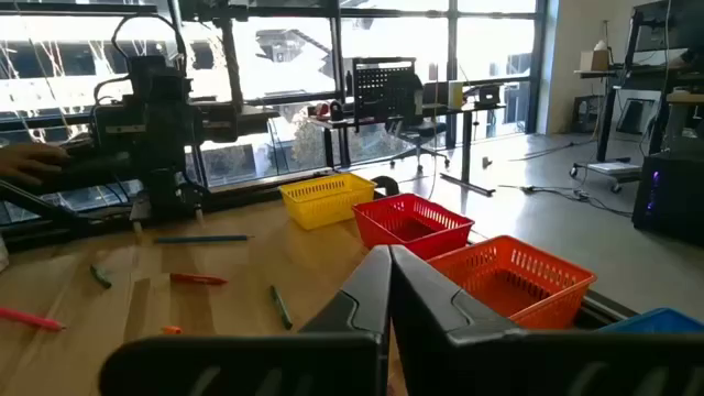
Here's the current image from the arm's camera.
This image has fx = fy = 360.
The blue bin at <663, 320> doesn't move. Which way, right or left, does the orange bin at <526, 284> need to travel in the image to reach it?
Answer: right
Would the fingertips move past the orange bin at <526, 284> with the gripper advancing 100 mm? Yes or no?
Answer: no
Which vertical direction in the image leads the gripper away from the orange bin at <526, 284>?
Answer: up
